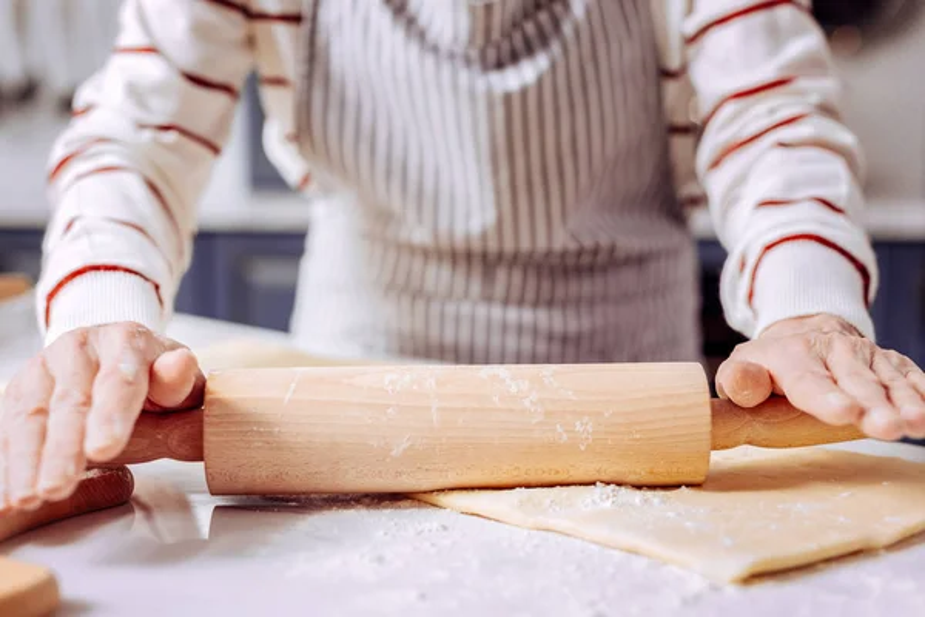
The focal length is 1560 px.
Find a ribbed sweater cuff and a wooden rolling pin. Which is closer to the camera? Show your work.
Ribbed sweater cuff: at (810, 287), depth ≈ 95.6 cm
Wooden rolling pin: at (463, 424), depth ≈ 86.5 cm
Depths: 86.5 < 95.6
Closer to the camera: wooden rolling pin
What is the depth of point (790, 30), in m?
1.085
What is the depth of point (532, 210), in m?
1.193
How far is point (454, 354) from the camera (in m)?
1.271
